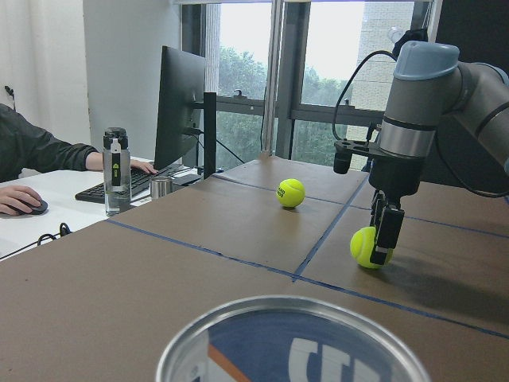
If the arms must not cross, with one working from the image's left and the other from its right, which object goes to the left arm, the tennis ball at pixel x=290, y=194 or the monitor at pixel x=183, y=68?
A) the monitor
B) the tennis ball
A
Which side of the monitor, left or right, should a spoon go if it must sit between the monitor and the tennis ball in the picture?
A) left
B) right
B
